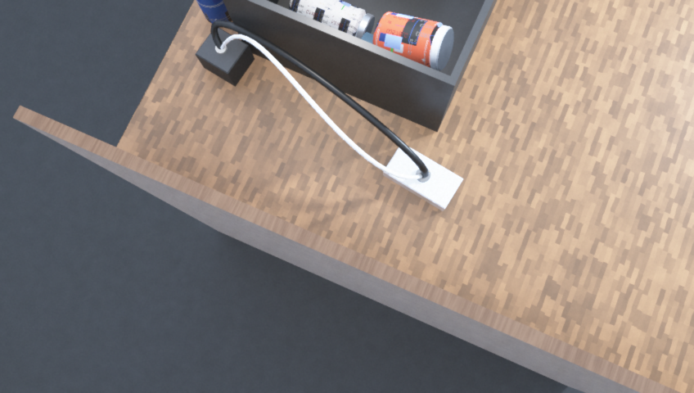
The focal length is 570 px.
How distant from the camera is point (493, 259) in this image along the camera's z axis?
39.81 inches

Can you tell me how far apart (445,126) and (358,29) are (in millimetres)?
237

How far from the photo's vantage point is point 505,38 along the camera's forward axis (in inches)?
43.08

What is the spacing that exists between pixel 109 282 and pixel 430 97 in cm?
140.6

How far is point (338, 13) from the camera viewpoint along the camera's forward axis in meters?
1.042

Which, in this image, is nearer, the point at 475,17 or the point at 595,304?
the point at 595,304

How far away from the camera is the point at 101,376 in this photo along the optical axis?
72.23 inches

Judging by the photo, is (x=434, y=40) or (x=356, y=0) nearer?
(x=434, y=40)

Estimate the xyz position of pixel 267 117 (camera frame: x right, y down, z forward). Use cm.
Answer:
(-15.0, -14.9, 108.1)

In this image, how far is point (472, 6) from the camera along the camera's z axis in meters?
1.107

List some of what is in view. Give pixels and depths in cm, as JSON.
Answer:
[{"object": "jar", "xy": [415, 39], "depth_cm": 92.2}]

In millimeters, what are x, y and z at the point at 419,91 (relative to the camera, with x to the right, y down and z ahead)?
(116, -169, 922)

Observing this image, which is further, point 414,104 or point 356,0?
point 356,0

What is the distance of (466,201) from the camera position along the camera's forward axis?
1034 mm

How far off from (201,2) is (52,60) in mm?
1302

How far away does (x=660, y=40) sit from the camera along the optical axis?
1082mm

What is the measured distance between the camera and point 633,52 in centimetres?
107.9

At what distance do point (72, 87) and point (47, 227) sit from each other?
1.653 ft
